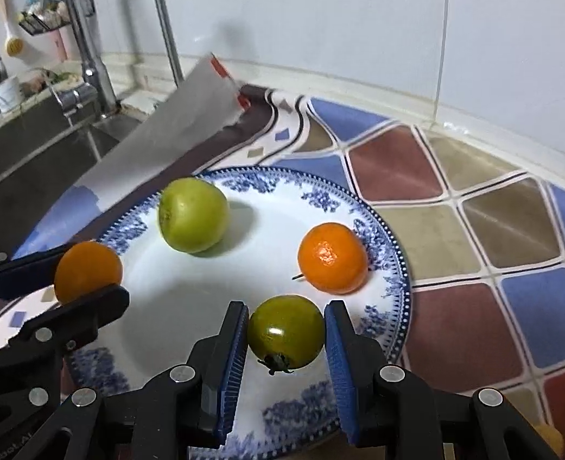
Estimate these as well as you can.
camera depth of the surface at <355, 19> = 9 inches
distance from camera to the surface at <231, 225> = 10 inches
closer: the surface at <292, 256> or the surface at <291, 321> = The surface at <291, 321>
the surface at <528, 262> depth estimate = 8 inches
